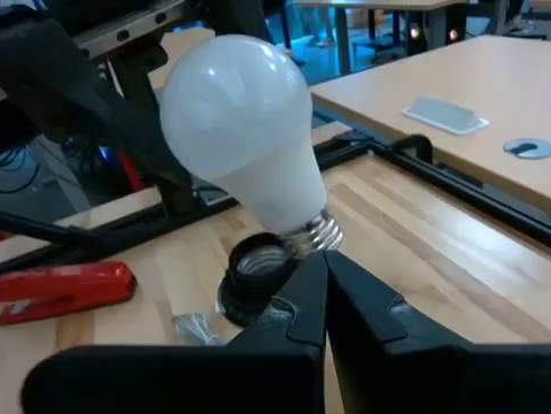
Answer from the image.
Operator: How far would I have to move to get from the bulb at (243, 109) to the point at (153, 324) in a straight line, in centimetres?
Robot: 40.2
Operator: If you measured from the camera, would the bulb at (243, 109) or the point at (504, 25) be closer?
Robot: bulb at (243, 109)
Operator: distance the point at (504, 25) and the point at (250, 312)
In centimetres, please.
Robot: 373.9
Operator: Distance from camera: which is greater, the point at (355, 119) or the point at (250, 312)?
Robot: point at (355, 119)
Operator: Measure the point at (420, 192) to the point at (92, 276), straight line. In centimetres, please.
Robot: 48.2
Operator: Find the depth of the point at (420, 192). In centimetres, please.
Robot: 57.6
